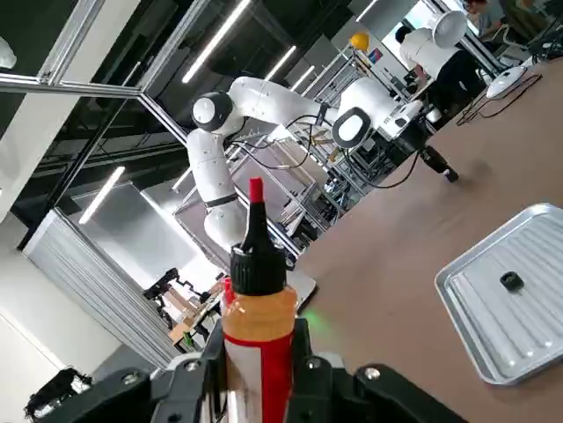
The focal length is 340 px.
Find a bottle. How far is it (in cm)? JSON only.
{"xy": [259, 321], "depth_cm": 12.1}
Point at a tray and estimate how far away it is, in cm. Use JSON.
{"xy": [508, 330], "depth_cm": 37.8}
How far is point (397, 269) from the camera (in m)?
0.73
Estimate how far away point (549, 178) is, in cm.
55.6
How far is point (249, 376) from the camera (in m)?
0.12
